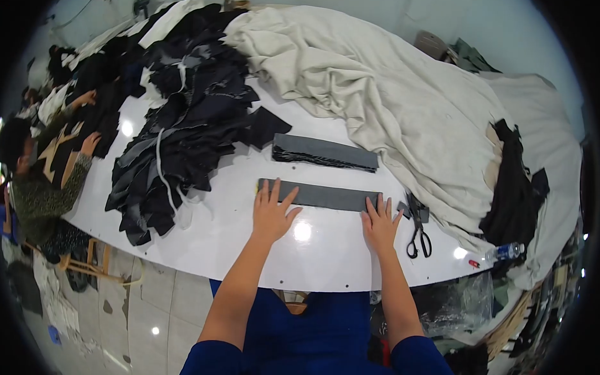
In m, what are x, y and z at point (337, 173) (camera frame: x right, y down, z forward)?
(0.107, -0.041, 0.563)

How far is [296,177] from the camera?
541 mm

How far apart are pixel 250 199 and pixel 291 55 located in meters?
0.496

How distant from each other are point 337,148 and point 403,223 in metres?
0.307

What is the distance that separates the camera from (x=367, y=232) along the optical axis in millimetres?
493

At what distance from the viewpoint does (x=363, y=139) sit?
600mm

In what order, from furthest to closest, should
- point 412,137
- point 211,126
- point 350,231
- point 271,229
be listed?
point 412,137, point 350,231, point 271,229, point 211,126

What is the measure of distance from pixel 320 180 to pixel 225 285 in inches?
14.35

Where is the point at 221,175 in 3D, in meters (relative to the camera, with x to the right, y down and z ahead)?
(-0.221, -0.035, 0.523)

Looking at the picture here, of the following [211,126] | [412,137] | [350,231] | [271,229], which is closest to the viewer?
[211,126]

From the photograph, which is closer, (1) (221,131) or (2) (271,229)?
(1) (221,131)

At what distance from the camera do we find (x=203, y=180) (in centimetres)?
45.3

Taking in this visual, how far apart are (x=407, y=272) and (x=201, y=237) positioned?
590mm

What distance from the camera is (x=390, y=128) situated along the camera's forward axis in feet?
1.831

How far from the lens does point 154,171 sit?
35.5 centimetres

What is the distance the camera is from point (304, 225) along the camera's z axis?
49.4 cm

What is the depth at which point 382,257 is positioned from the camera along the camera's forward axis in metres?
0.443

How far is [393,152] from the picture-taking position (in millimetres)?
598

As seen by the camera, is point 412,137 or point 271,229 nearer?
point 271,229

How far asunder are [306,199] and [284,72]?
0.415m

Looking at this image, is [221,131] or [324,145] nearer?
[221,131]

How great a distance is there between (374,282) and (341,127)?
49.1 cm

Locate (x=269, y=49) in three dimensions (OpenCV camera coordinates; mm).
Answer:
(-110, -508, 592)
